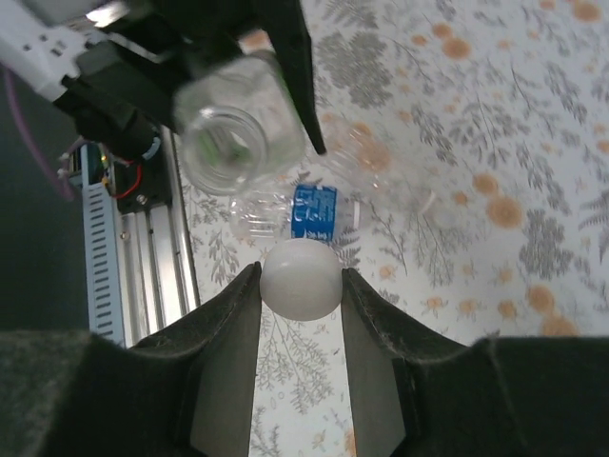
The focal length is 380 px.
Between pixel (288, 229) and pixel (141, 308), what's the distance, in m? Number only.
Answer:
0.199
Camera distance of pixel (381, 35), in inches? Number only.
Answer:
22.3
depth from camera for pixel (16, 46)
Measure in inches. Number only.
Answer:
13.3
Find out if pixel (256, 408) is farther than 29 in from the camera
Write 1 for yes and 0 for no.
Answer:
0
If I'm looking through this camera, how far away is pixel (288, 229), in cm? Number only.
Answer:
46.3
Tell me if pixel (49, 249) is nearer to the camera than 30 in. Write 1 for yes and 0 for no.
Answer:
1
